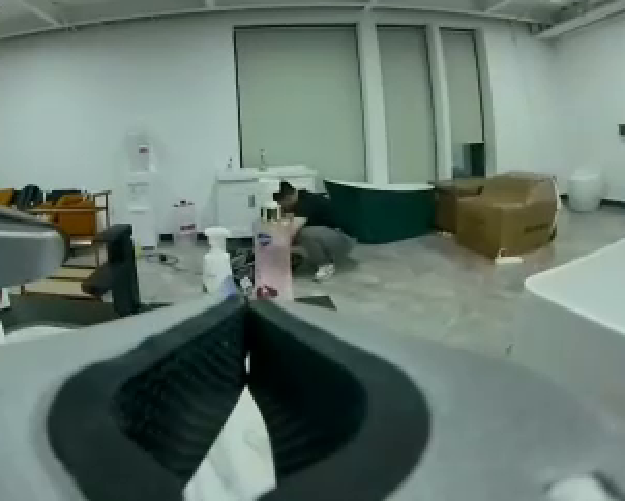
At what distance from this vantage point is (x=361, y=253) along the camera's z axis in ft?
10.331

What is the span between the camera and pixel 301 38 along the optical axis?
314.0cm

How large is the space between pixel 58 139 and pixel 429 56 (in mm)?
4825

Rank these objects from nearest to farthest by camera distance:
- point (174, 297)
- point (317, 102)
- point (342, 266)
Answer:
point (174, 297), point (342, 266), point (317, 102)

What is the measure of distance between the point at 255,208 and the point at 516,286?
7.524 feet

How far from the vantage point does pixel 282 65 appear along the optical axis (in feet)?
10.484

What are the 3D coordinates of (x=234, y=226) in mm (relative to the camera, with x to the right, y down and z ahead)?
(-760, -216, 3087)

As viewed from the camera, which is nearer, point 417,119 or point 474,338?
point 474,338

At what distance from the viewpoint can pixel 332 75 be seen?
3371mm

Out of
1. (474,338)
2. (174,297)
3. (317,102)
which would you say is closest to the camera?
(474,338)

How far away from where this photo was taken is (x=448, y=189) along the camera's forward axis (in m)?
3.325

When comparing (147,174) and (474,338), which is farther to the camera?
(147,174)

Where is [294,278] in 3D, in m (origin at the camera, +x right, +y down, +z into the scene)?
(-0.138, 0.226, 2.626)

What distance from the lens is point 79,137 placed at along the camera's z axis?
2823 mm

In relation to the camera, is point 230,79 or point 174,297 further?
point 230,79

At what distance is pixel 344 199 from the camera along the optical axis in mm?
3228

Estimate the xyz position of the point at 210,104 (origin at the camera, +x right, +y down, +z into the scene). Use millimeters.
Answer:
(-1108, -1571, 3054)

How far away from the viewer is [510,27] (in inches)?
138.90

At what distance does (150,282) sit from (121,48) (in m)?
2.666

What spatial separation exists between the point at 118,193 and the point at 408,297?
10.149 ft

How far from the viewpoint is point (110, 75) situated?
105.53 inches

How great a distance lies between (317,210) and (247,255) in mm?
709

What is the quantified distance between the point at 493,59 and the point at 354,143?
2.360m
